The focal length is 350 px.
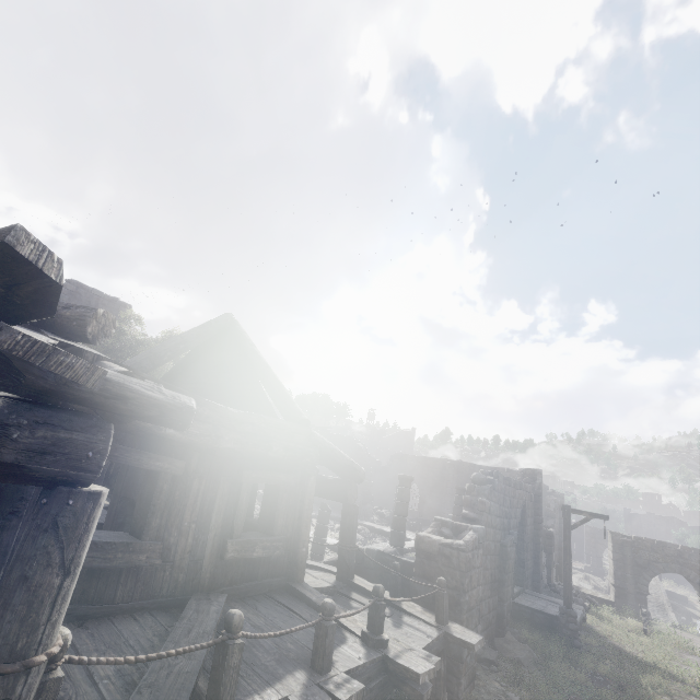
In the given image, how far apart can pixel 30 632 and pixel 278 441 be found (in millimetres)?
4712

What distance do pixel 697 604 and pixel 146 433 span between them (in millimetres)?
70539

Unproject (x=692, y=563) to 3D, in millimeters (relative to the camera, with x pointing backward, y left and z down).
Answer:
(-25719, -25196, 15713)

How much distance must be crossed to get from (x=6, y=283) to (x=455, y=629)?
866 centimetres

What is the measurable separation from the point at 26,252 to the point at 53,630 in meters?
2.54

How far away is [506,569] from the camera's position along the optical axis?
12.6 m

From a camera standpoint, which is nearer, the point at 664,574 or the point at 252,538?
the point at 252,538

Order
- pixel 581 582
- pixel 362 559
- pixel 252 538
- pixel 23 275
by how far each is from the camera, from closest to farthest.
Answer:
pixel 23 275
pixel 252 538
pixel 362 559
pixel 581 582

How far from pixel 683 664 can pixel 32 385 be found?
21.0 m

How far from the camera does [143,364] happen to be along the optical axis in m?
7.44

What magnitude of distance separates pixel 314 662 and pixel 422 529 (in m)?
30.2

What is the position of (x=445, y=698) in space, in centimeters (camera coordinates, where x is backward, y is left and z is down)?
(-654, -179, 651)

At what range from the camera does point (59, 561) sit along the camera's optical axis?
2469mm

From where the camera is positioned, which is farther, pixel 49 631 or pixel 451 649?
pixel 451 649

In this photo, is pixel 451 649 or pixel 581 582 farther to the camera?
pixel 581 582

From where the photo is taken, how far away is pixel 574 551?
6106cm

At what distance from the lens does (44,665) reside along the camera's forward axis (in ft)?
7.74

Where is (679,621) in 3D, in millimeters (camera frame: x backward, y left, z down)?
(-39438, -37158, 30626)

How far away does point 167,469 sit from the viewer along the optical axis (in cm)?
522

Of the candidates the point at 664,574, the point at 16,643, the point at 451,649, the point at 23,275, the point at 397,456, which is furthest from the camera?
the point at 664,574

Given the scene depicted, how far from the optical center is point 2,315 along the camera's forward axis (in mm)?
2100

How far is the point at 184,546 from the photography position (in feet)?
17.6

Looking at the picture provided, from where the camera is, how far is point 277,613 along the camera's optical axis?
226 inches
